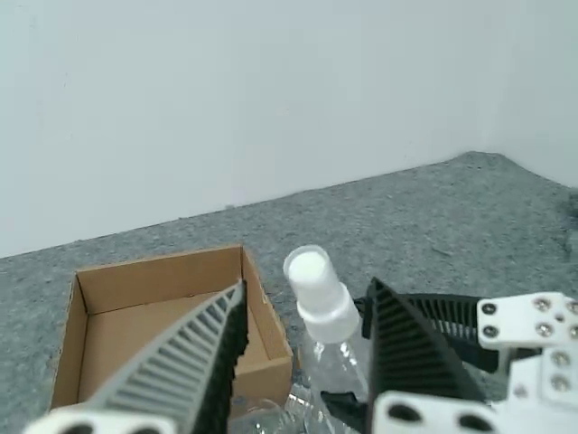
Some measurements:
### What distance separates point column 133, row 201 from the camera, in inches? Roughly is fine.
23 in

### Say whether the cardboard box @ column 91, row 289 is located less than 8 in from the camera that shot this. Write 1 for yes and 0 for no.
0

### Tell me whether point column 49, row 24 is closer to the camera than point column 511, row 67. Write 1 for yes and 0 for no.
1

### Which one is farther, camera-wise: point column 374, row 168 or point column 239, row 136?
Point column 374, row 168

### How far does the camera sit from point column 564, row 106, in inches? Roughly is fine.
26 in

### Please tell me the depth of point column 303, row 126 as seen from the camera. I need it in inches. Roughly is fine.
25 in

